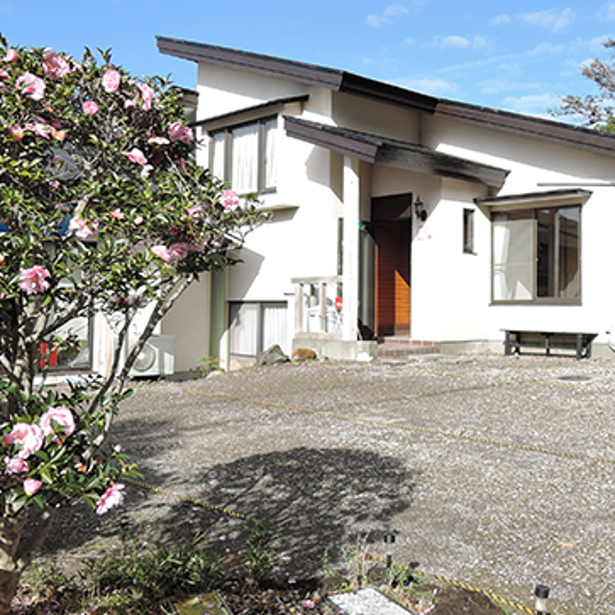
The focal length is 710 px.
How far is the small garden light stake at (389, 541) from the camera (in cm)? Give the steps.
Edge pixels: (392, 531), (389, 569)
True size: about 17.5 cm
Size in the image = sqrt((392 - 389)^2 + (569 - 531)^2) = 38 px
Distance from the camera = focal length * true size / size in the image = 710 * 17.5 / 38 = 327.0 cm
